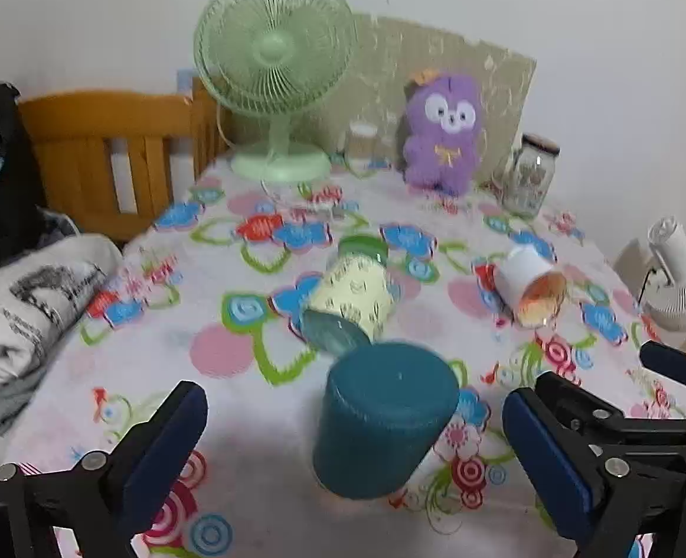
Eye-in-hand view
Question: Measure the straight-line distance from the green fan seen at (275, 70) to the flowered tablecloth seen at (231, 354). Round it.
Answer: 35 centimeters.

Question: Depth of the flowered tablecloth seen at (231, 354) from the viewer? Round it.
Answer: 28 centimeters.

Question: Judging by depth only, is the white cup seen at (529, 283) nearer to the viewer than the green fan seen at (275, 70)? Return a boolean.
Answer: True

Question: What's the 3D distance the teal cup seen at (385, 419) to the purple plush seen at (441, 135)? Round it.
Answer: 53 centimeters.

Question: quick q: the spot at (492, 445) under 10 centimeters from the cam? Return a boolean.
Answer: False

